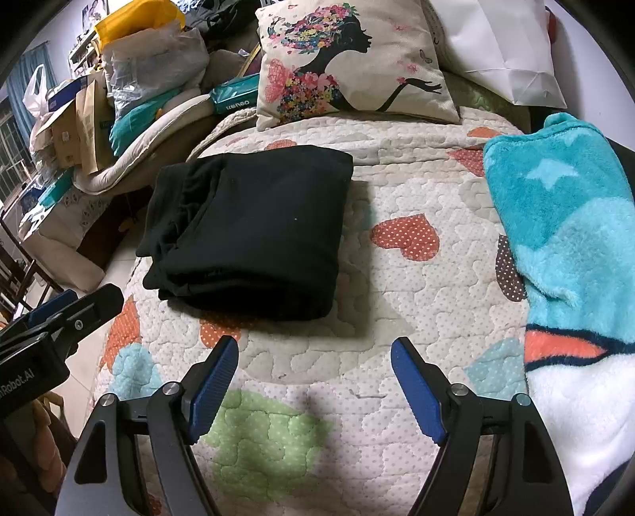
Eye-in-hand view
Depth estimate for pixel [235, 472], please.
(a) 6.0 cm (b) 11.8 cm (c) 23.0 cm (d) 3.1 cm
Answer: (b) 11.8 cm
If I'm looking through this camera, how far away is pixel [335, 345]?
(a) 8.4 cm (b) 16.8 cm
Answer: (b) 16.8 cm
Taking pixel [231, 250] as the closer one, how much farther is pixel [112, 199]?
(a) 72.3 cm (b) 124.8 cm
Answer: (a) 72.3 cm
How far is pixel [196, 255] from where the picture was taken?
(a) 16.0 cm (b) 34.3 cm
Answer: (a) 16.0 cm
